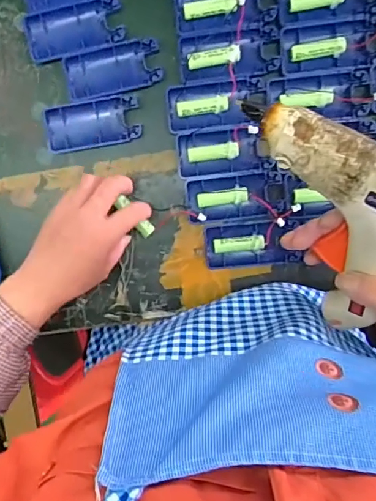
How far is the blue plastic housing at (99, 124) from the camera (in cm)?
44.2
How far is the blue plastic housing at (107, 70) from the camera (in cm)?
43.5
